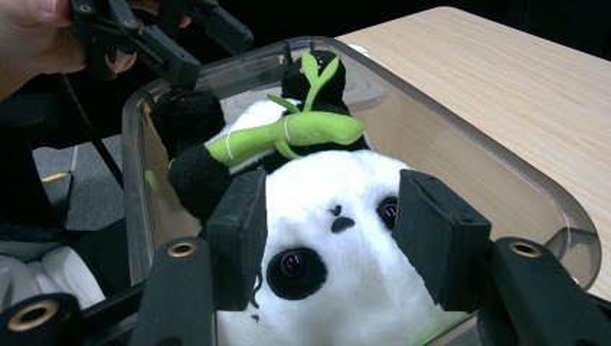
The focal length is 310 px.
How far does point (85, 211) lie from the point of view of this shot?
About 113.3 cm
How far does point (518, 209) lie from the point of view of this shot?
About 13.2 cm
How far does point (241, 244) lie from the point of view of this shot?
About 7.0 cm
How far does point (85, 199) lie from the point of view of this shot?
About 117.5 cm
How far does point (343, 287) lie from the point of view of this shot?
About 11.4 cm
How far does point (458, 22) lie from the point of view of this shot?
About 55.2 cm
